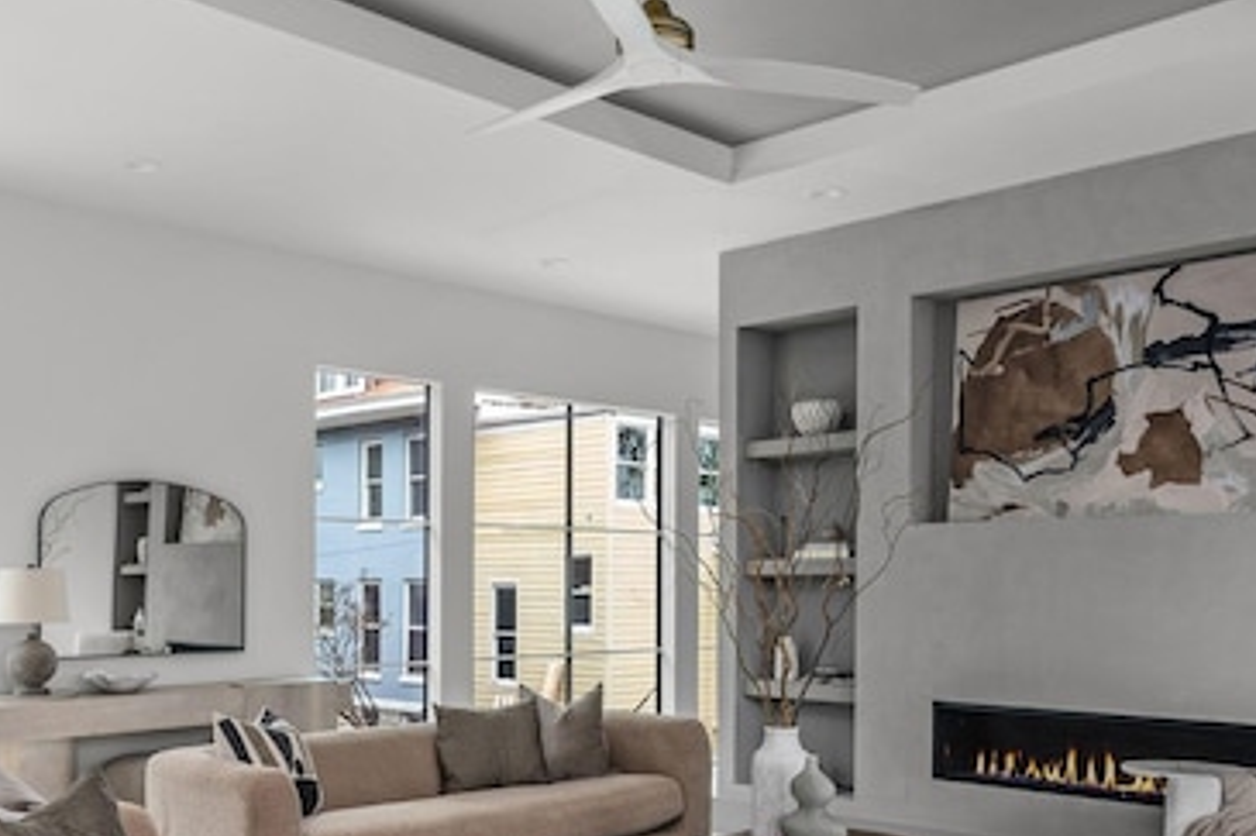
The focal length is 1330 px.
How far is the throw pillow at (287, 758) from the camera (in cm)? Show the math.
Edge pixels: (265, 708), (321, 811)
Physical size ~ 38.4 cm
Size in pixels = sqrt((321 - 265)**2 + (811 - 708)**2) = 117 px
Distance = focal length * physical size / size in pixels = 1330 * 38.4 / 117 = 436.5 cm
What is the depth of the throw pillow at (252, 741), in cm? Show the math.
Edge pixels: (212, 740), (279, 757)
Physical size ~ 22.1 cm
Size in pixels = sqrt((279 - 212)**2 + (757 - 740)**2) = 69 px
Distance = focal length * physical size / size in pixels = 1330 * 22.1 / 69 = 426.0 cm
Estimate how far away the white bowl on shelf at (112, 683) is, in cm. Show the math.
Edge pixels: (79, 681), (154, 681)
Physical size ~ 30.9 cm
Size in pixels = 154 - 79 = 75 px
Distance = focal length * physical size / size in pixels = 1330 * 30.9 / 75 = 548.0 cm
